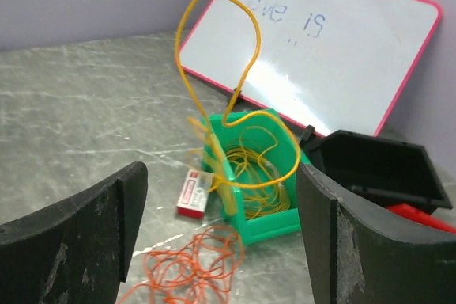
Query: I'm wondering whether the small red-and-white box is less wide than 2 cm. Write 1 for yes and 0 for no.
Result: 0
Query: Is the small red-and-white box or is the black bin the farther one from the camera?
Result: the black bin
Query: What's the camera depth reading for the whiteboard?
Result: approximately 61.9 cm
